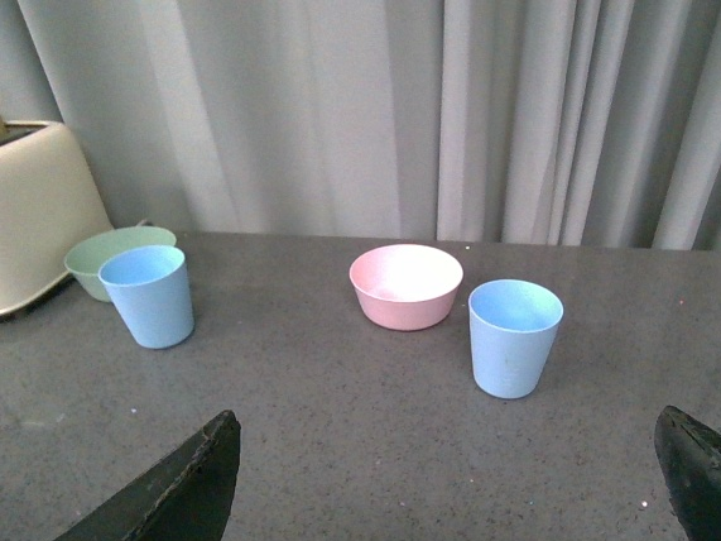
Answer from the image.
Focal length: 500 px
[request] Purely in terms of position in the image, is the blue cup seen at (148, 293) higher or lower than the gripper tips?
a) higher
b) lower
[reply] a
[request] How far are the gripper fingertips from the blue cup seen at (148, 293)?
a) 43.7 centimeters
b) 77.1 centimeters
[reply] a
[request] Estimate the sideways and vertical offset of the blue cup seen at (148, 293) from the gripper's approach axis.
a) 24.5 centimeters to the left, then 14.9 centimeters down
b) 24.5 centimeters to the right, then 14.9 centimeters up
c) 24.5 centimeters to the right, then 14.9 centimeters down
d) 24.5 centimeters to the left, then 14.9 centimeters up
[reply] a
